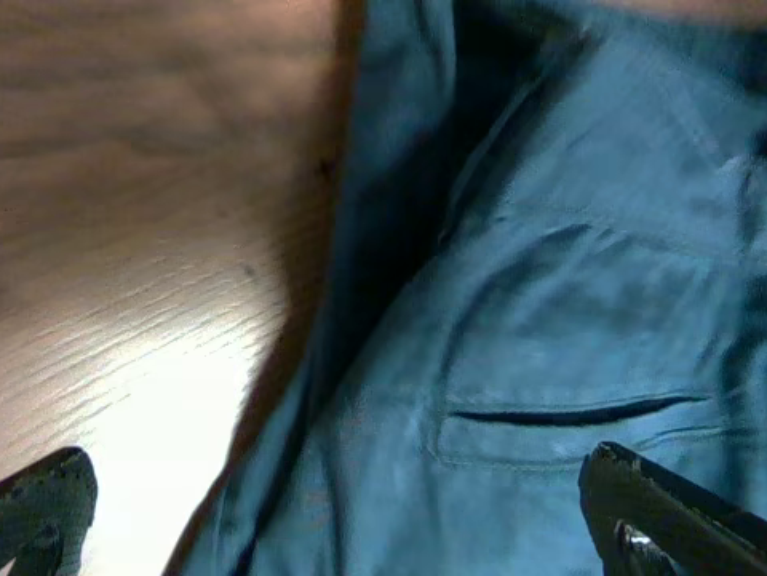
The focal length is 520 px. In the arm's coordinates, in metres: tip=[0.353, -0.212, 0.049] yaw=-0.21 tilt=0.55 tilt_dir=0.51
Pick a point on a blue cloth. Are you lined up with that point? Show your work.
Blue cloth: pixel (588, 269)
Where the gripper would land: (249, 386)
Error right in the picture ≈ 0.132 m
Error up in the picture ≈ 0.031 m
Picture right, in the arm's axes = (cos(yaw), sin(yaw)) = (cos(-0.21), sin(-0.21)) = (0.978, -0.208)
Picture up, in the arm's axes = (-sin(yaw), cos(yaw)) = (0.208, 0.978)
Move = error right * picture right + error up * picture up = 0.132 * (0.978, -0.208) + 0.031 * (0.208, 0.978) = (0.136, 0.003) m
New position = tip + move = (0.353, -0.212) + (0.136, 0.003) = (0.489, -0.209) m
Length of the move = sqrt(0.136^2 + 0.003^2) = 0.136 m
Lined up (within 0.02 m)? 0.136 >= 0.02, so no
